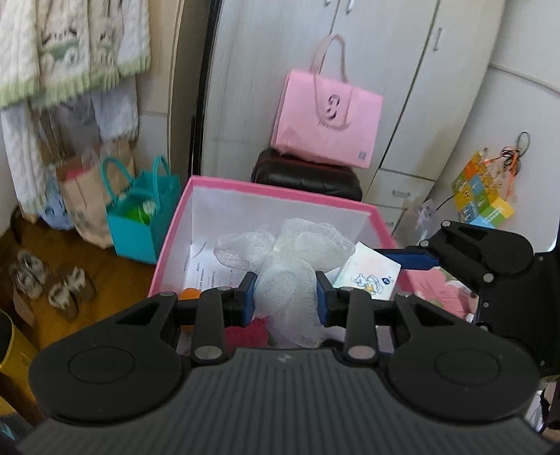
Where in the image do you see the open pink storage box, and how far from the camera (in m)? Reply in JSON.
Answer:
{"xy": [280, 192], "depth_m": 0.263}

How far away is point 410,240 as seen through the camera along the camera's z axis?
1146mm

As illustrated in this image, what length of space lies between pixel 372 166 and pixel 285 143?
44.0cm

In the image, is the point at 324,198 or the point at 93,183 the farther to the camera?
the point at 93,183

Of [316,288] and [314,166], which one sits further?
[314,166]

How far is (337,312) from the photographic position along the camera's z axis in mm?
101

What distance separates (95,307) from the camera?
782 mm

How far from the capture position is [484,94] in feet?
2.55

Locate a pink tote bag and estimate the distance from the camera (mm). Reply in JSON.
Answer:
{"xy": [326, 118], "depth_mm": 751}

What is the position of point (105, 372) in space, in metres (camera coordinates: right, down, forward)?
(-0.041, 0.037, 0.042)

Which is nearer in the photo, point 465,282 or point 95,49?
point 465,282

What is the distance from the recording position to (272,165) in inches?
31.18

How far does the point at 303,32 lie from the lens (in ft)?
2.18

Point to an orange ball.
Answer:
(189, 294)

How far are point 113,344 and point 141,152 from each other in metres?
1.15

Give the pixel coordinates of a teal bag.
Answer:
(140, 216)

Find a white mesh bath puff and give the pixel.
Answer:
(291, 258)

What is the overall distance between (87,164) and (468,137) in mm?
1523

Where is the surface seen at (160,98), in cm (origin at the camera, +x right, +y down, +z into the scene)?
(-47.2, -45.4, 85.7)

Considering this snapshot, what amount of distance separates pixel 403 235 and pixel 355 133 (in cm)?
67.6

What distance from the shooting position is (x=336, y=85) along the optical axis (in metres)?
0.73

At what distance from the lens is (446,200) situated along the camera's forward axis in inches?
39.97

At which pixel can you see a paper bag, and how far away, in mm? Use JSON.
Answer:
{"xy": [84, 195], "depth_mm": 681}
